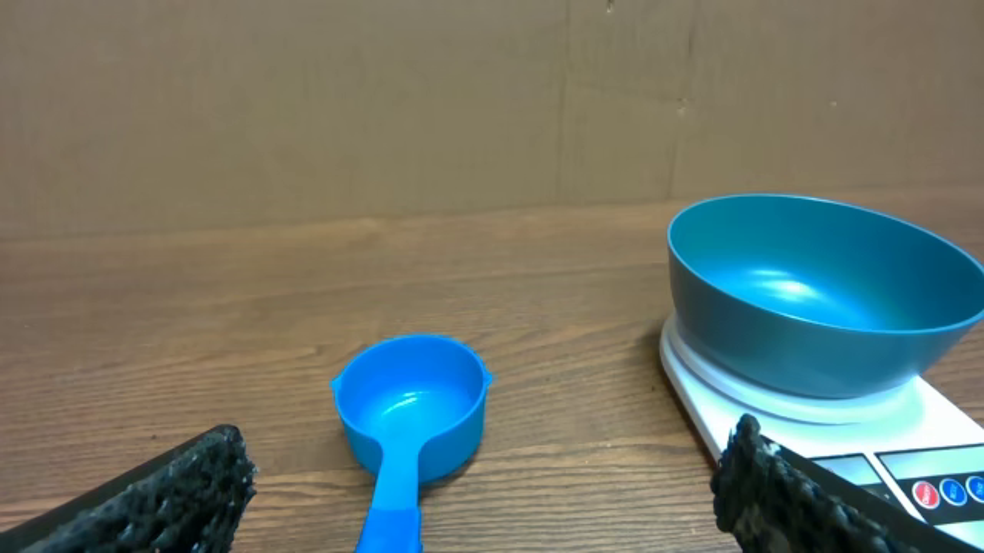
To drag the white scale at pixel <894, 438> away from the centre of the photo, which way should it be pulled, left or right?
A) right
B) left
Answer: A)
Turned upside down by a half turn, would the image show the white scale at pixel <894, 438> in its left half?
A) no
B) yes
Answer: B)
